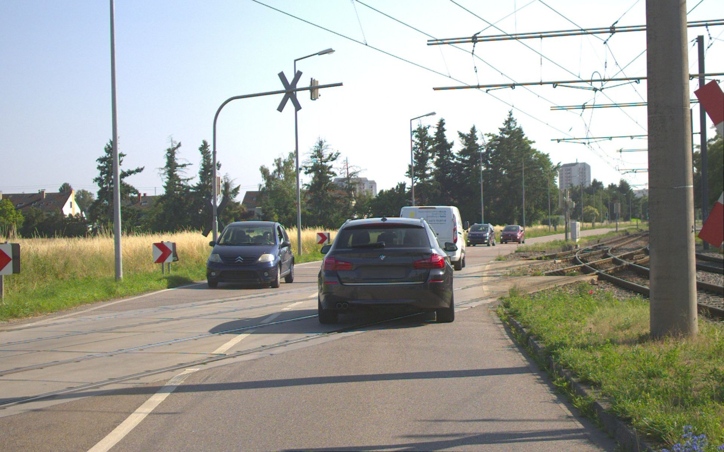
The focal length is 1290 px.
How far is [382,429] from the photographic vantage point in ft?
29.2

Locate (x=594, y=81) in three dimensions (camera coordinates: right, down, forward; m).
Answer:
(7.37, -4.37, 40.57)

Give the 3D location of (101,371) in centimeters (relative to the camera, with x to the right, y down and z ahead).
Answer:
(-244, 141, 1219)

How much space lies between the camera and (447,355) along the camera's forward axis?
13.5 metres

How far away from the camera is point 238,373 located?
11797 mm

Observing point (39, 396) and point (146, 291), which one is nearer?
point (39, 396)

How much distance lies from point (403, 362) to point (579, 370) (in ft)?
7.02

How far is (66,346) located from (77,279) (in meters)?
12.0

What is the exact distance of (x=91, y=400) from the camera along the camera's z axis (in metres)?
10.1

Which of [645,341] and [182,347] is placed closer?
[645,341]

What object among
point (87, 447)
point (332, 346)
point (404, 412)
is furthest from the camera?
point (332, 346)

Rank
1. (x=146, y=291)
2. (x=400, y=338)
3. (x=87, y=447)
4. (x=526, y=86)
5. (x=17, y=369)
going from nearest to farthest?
(x=87, y=447), (x=17, y=369), (x=400, y=338), (x=146, y=291), (x=526, y=86)

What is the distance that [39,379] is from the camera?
11648 mm

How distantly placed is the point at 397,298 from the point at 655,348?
15.7ft

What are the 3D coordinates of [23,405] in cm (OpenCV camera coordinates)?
(-260, 142, 998)

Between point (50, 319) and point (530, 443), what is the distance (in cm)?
1289

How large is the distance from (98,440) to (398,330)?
8.34 m

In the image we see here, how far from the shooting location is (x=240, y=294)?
2607 cm

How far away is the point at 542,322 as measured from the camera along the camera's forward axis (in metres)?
15.7

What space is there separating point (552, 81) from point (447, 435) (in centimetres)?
3301

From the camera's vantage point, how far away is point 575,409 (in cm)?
998

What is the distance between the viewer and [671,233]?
1294 cm

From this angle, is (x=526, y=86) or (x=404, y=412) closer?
(x=404, y=412)
